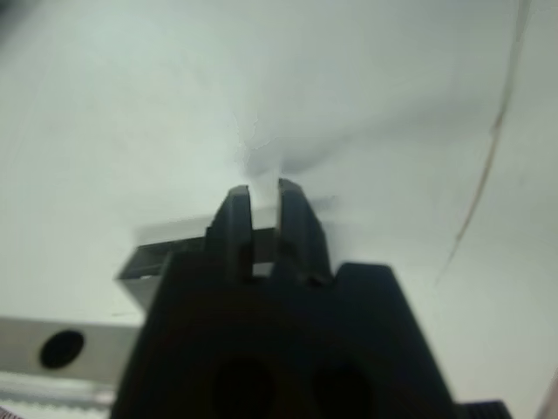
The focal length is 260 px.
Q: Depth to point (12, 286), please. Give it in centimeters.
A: The depth is 19.4 centimeters.
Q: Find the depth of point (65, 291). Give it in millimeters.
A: Approximately 190 millimeters.
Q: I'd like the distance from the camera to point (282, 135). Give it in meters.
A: I'd estimate 0.104 meters.
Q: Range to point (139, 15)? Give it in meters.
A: 0.083 meters from the camera.
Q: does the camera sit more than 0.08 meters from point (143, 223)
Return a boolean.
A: True
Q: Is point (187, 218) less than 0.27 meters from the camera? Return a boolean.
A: True
